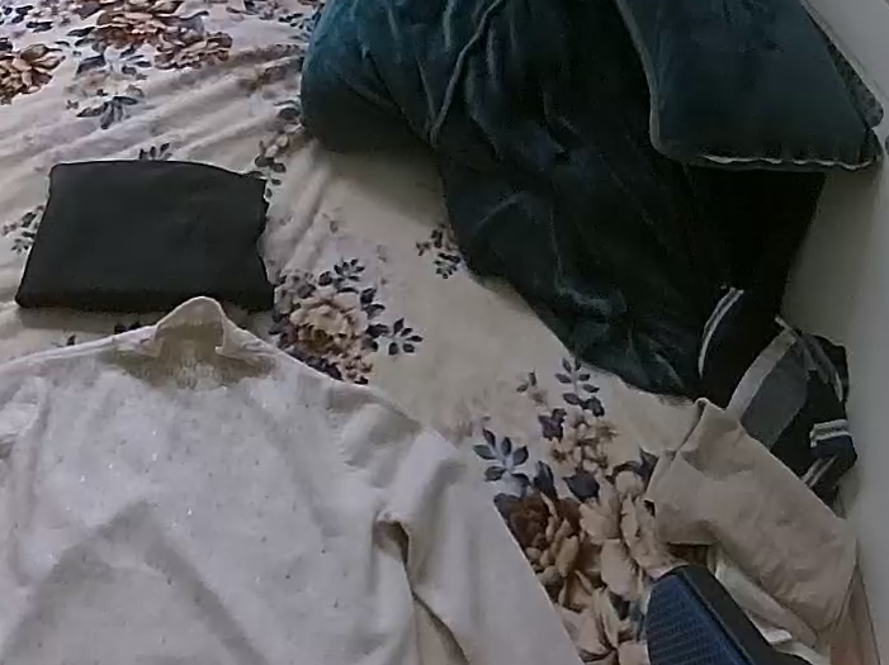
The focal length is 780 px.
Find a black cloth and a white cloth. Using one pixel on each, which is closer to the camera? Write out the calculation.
Black cloth: pixel (132, 236), depth ~ 150.5 cm
White cloth: pixel (202, 533), depth ~ 119.1 cm
Depths: 119.1 < 150.5
Closer to the camera: white cloth
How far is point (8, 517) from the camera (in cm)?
115.0
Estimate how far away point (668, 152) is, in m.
1.422
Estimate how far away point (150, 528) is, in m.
1.177
